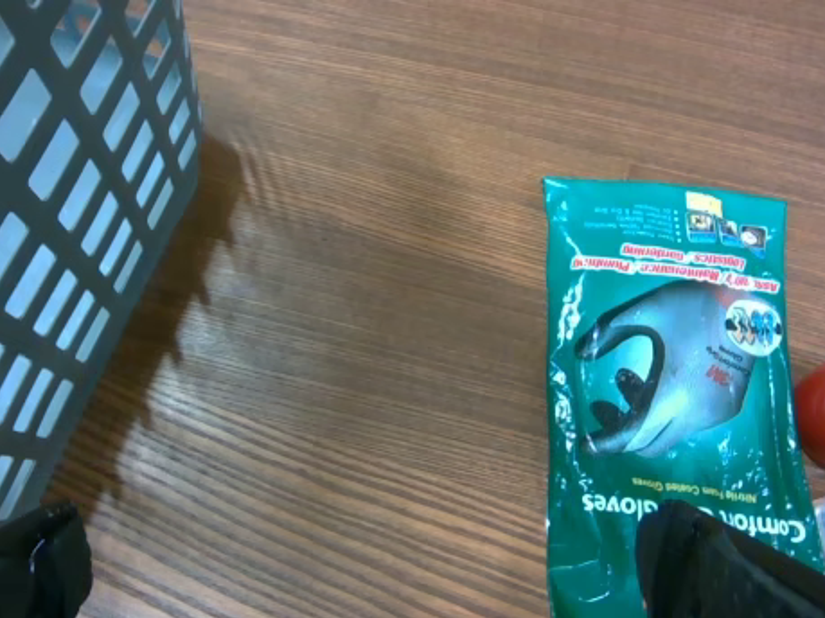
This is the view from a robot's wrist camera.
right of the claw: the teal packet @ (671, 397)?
yes
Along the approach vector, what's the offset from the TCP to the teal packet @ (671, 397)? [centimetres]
18.0 cm
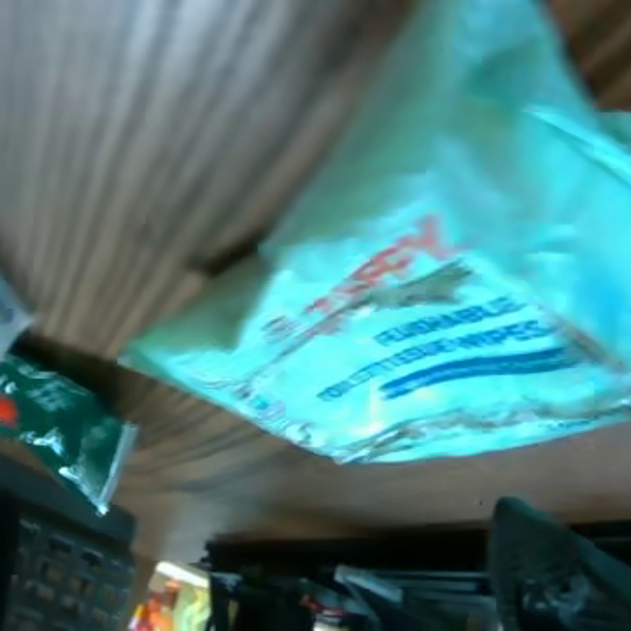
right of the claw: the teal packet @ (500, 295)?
yes
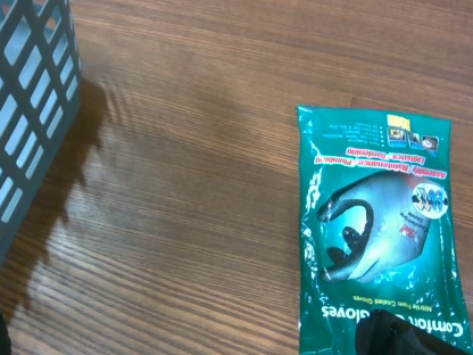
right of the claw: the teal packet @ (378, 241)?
yes
